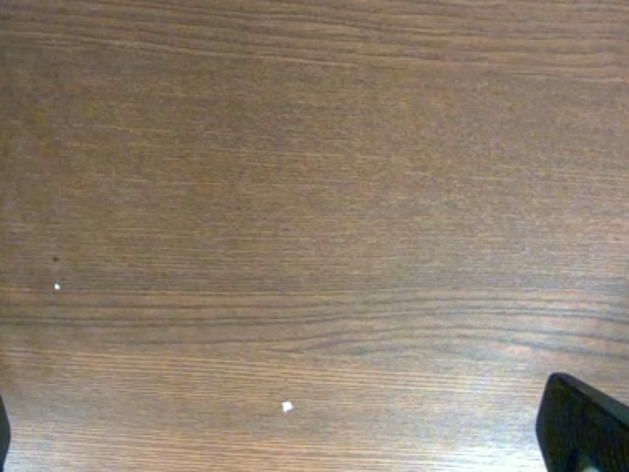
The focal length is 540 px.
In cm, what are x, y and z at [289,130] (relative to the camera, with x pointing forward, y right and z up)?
(31.5, -1.5, 6.2)

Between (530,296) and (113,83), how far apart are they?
278mm

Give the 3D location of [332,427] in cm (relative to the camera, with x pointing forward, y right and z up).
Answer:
(32.8, 1.0, -11.4)

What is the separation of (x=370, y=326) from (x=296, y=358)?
0.158 ft

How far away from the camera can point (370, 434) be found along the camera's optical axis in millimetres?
330

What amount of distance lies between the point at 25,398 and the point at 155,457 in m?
0.085

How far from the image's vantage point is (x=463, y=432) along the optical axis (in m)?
0.335

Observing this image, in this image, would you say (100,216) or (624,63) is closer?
(100,216)

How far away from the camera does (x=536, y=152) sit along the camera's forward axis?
0.329m

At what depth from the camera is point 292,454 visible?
0.326 metres

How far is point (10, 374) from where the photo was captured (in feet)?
1.013

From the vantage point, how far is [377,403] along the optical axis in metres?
0.329

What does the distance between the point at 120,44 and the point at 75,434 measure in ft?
0.762

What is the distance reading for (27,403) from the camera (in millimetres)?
311

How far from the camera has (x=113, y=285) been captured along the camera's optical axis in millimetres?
311

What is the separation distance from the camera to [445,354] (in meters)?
0.331

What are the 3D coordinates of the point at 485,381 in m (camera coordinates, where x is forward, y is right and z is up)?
(0.334, 0.102, -0.087)

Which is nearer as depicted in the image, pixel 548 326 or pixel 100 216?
pixel 100 216

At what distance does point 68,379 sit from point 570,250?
1.014 feet

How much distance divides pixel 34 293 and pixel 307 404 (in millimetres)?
175
